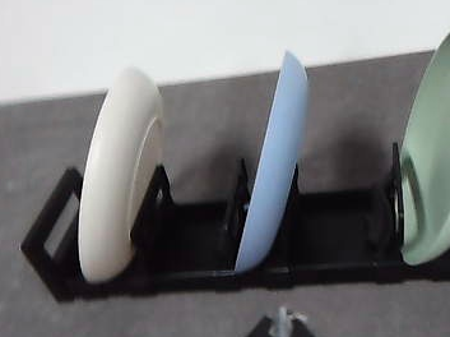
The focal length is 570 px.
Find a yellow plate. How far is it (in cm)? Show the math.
Pixel: (120, 188)
Opposite edges: (96, 282), (143, 75)
Size in the image = √((143 − 96)² + (282 − 75)²) = 212 px
True size ≈ 18.1 cm
Distance = focal length × true size ÷ size in the image = 570 × 18.1 ÷ 212 = 48.7 cm
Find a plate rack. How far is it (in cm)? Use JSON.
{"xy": [200, 266], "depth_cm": 56.1}
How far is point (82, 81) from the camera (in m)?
0.869
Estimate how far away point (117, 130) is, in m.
0.447
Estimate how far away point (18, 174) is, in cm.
74.6
